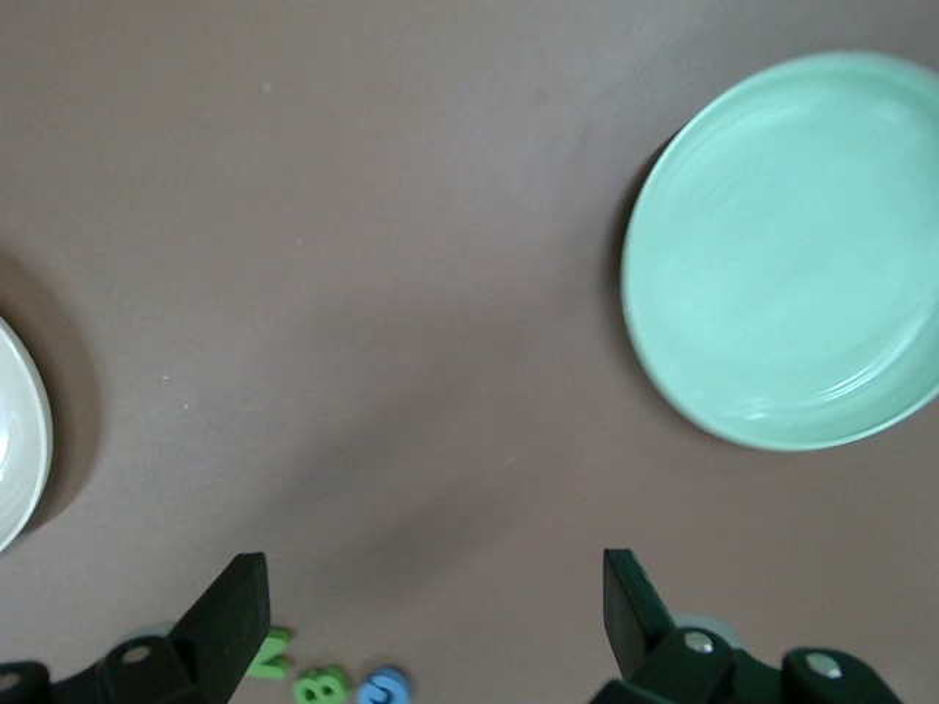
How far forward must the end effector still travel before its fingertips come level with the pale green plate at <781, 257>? 153 mm
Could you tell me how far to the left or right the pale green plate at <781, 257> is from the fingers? 180 mm right
